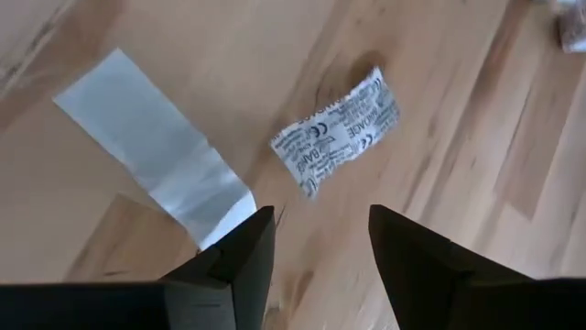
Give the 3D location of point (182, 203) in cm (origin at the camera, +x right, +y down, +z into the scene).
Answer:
(-4.4, 1.4, 11.1)

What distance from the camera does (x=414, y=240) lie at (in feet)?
0.247

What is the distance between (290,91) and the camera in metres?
0.132

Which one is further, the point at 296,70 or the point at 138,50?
the point at 296,70

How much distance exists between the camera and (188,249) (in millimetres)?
114

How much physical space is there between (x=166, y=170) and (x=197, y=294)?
0.264 feet

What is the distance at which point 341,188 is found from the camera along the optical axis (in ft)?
0.463

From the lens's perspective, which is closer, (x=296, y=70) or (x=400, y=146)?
(x=296, y=70)

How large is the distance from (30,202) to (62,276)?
27 millimetres

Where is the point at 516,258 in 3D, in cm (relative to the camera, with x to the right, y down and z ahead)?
(13.9, 5.9, 18.8)

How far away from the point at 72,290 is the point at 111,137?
8.5 cm

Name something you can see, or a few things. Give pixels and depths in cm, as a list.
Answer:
- plain white sachet (150,160): 11.0 cm
- printed sachet (338,131): 13.3 cm

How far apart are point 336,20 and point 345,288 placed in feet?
0.417

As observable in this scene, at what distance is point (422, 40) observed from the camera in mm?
162

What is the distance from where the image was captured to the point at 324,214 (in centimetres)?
13.7

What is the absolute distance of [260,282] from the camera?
3.20 inches

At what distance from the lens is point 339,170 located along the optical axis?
14.1 centimetres
